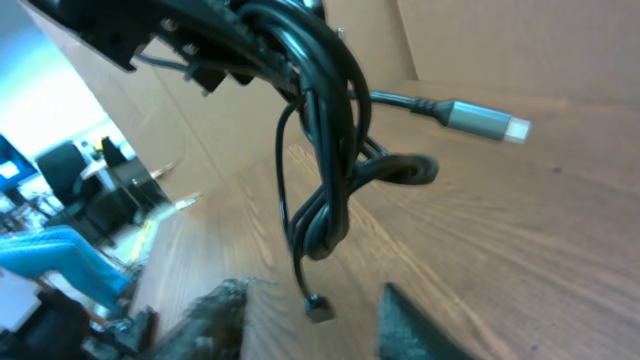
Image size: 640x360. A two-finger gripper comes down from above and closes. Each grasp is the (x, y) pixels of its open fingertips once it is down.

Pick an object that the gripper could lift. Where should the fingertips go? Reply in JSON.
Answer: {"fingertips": [[315, 289], [322, 332]]}

